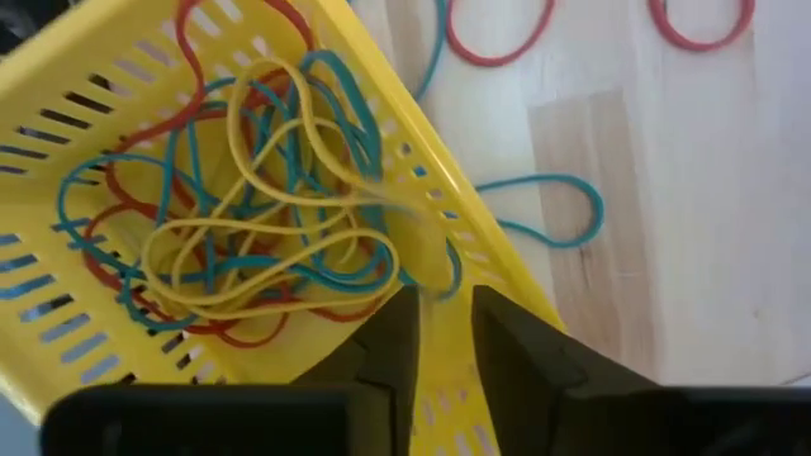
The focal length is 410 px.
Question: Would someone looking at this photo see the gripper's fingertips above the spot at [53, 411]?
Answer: yes

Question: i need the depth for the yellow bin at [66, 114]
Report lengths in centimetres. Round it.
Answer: 10

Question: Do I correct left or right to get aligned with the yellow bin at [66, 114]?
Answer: left

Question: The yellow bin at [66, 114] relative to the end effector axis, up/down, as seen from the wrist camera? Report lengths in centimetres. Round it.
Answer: up 5

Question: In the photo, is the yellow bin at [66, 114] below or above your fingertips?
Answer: above

